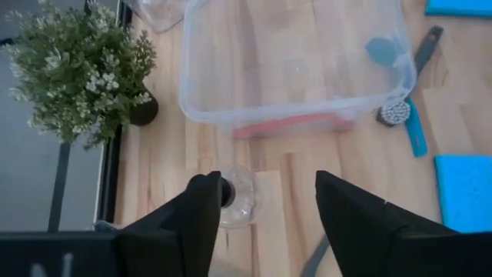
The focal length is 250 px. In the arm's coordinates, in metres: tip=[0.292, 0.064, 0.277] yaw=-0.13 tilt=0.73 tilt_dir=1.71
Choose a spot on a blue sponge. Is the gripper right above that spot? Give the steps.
Blue sponge: pixel (463, 171)
Spot straight below the gripper: (299, 218)
Gap right in the picture ≈ 0.222 m
Gap up in the picture ≈ 0.055 m
Picture right, in the arm's axes = (cos(yaw), sin(yaw)) = (cos(-0.13), sin(-0.13)) = (0.992, -0.130)
Picture up, in the arm's axes = (-sin(yaw), cos(yaw)) = (0.130, 0.992)
Move = gap right × picture right + gap up × picture up = 0.222 × (0.992, -0.130) + 0.055 × (0.130, 0.992) = (0.227, 0.026) m
New position = tip + move = (0.292, 0.064) + (0.227, 0.026) = (0.519, 0.090) m
Length of the move = √(0.227² + 0.026²) = 0.228 m
Lined up (within 0.02 m)? 0.228 ≥ 0.02, so no
